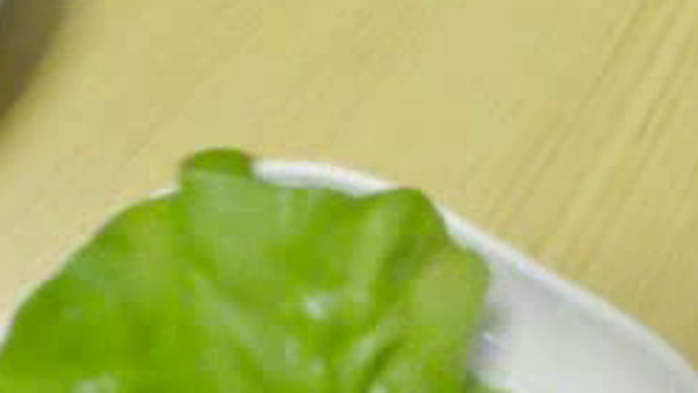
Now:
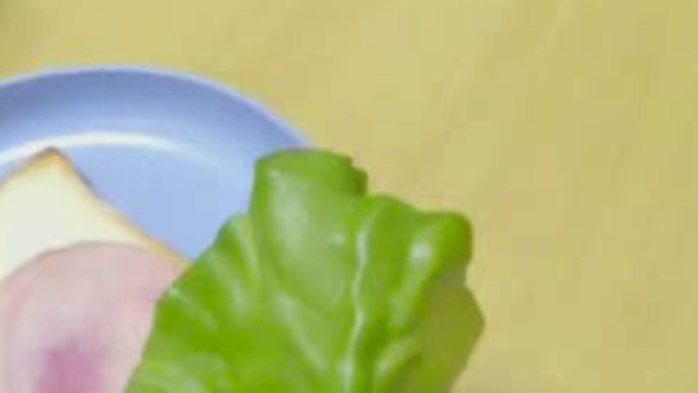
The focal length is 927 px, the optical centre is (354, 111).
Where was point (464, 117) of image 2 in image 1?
out of view
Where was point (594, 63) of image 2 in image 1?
out of view
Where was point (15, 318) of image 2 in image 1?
out of view
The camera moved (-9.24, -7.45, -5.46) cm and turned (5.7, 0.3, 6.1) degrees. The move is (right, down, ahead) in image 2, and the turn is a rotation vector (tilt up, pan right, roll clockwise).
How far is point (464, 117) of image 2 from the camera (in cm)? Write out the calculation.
Match in image 1: out of view, so can't triangulate
Estimated depth ≈ 36.3 cm
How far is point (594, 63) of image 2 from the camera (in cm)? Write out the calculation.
Match in image 1: out of view, so can't triangulate
Estimated depth ≈ 37.8 cm
